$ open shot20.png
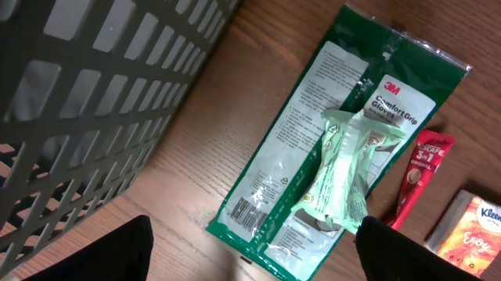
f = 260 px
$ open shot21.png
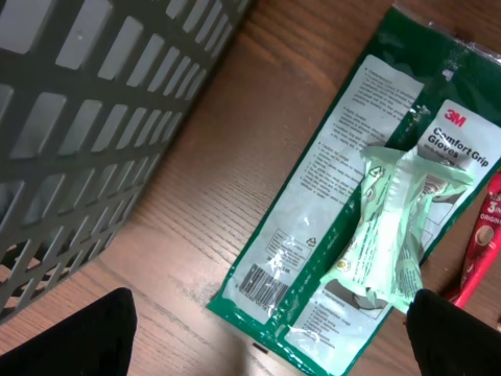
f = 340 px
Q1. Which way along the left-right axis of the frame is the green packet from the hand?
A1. right

